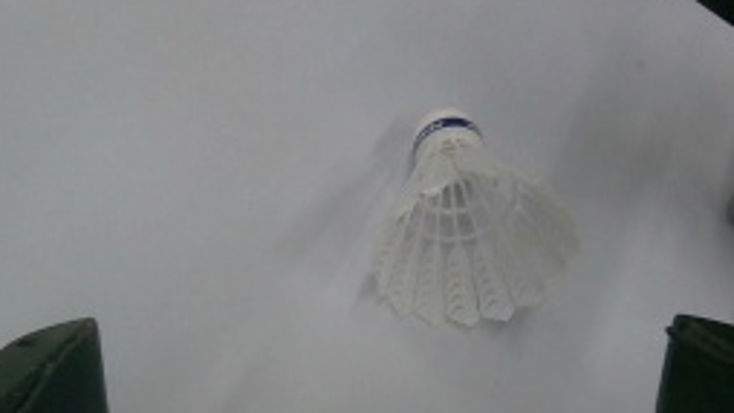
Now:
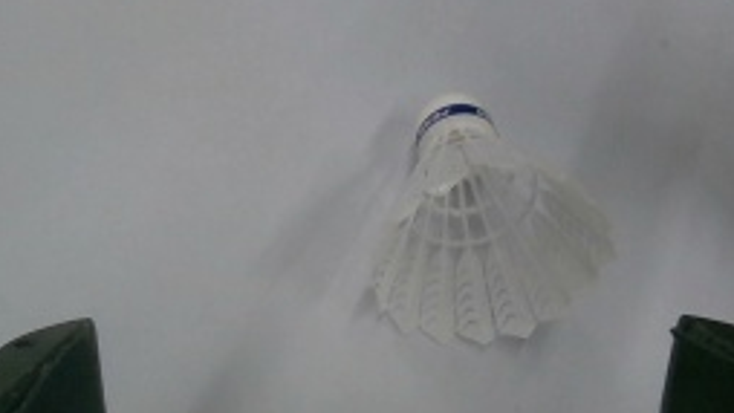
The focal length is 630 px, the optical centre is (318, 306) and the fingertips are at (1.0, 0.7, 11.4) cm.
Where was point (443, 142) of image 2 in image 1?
[437, 151]
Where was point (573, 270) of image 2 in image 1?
[547, 263]
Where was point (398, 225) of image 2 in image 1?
[397, 220]
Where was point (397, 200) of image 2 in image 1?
[396, 199]
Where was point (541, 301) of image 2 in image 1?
[519, 290]
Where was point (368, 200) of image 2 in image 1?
[371, 199]
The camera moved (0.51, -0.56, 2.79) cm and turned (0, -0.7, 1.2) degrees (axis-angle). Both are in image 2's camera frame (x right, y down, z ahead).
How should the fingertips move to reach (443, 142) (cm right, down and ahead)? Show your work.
In image 1: (437, 151)
Lens distortion: small
Corrected for the turn = (437, 151) rotated by (0, 0.7, -1.2) degrees = (442, 148)
Disparity in y = 148 - 142 = 6 px, too small to triangulate
Estimated depth ≈ 18.7 cm
Right of the camera = (x - centre x) * depth / focal length = (443 - 318) * 18.7 / 630 = 3.7 cm
Down from the camera = (y - centre y) * depth / focal length = (142 - 306) * 18.7 / 630 = -4.9 cm
From the fingertips = (right, down, depth) - fingertips = (3.7, -4.9, 18.7) - (1.0, 0.7, 11.4) = (2.7, -5.6, 7.3) cm
If I closed now, would that point be between the fingertips? no
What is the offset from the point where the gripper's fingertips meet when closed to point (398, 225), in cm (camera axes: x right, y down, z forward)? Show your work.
In image 1: (397, 220)
Lens distortion: small
Corrected for the turn = (397, 220) rotated by (0, 0.7, -1.2) degrees = (403, 218)
Disparity in y = 218 - 225 = -7 px, too small to triangulate
Estimated depth ≈ 20.1 cm
Right of the camera = (x - centre x) * depth / focal length = (398 - 318) * 20.1 / 630 = 2.6 cm
Down from the camera = (y - centre y) * depth / focal length = (225 - 306) * 20.1 / 630 = -2.6 cm
From the fingertips = (right, down, depth) - fingertips = (2.6, -2.6, 20.1) - (1.0, 0.7, 11.4) = (1.6, -3.3, 8.7) cm
If I closed now, would that point be between the fingertips? no
